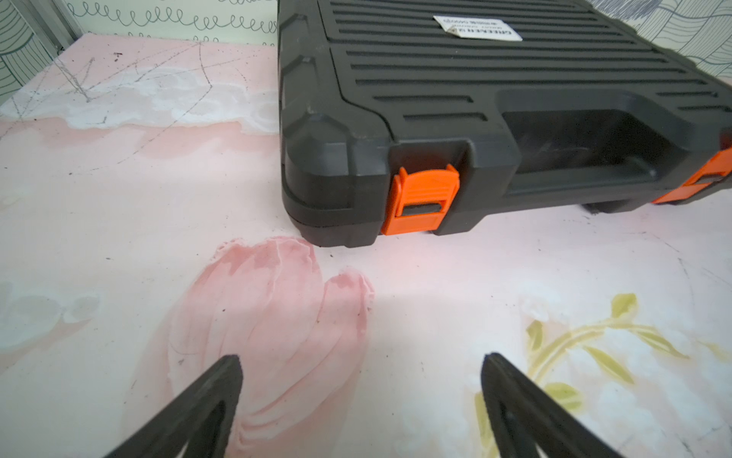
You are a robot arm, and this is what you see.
Operator: Camera distance of the spot at pixel (598, 323) in inches? Digits only.
Robot: 6.6
Operator: I need to know which is nearer the camera, the spot at pixel (658, 409) or the spot at pixel (213, 111).
Robot: spot at pixel (658, 409)
Operator: Give the 3D distance separating the spot at pixel (213, 111) and the spot at pixel (570, 264). Measure in inches. Digits only.
Robot: 13.1
Operator: From where this photo was taken, how far away is the spot at pixel (628, 321) in inches? Digits only.
Robot: 6.7
Operator: I need to know if the spot at pixel (337, 257) is closer than 5 in to the camera. (yes/no)
Robot: No.
